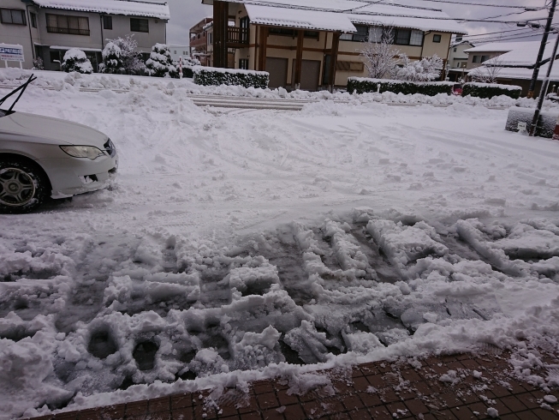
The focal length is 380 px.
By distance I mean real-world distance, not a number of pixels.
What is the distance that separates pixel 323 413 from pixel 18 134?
467 centimetres

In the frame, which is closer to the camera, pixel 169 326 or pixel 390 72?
pixel 169 326

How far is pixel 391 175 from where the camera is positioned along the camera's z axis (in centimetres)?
686

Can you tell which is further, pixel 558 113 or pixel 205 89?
pixel 205 89

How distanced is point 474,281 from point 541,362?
45.7 inches

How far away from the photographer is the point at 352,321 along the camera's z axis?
129 inches

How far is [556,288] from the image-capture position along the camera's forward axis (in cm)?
360

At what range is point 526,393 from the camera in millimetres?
2410

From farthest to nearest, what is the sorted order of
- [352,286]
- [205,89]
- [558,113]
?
[205,89] > [558,113] > [352,286]

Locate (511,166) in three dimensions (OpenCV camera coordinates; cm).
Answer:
(472, -88, 771)

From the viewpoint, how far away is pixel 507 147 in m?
9.32

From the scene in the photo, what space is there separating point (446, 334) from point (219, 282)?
203cm

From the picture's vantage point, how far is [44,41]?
31750 mm

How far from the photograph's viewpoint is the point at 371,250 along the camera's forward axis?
14.8 feet

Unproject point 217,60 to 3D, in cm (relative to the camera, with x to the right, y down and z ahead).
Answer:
(-480, -1148, 2911)

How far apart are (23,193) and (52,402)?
3306 mm

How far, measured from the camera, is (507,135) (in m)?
10.8

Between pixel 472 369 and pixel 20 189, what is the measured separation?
202 inches

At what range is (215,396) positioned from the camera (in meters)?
2.29

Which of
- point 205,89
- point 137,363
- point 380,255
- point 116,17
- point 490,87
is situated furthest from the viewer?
point 116,17

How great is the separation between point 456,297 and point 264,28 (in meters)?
26.9

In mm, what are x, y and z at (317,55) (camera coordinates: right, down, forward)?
(3095, -12695, 31109)

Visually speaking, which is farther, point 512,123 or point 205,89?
point 205,89
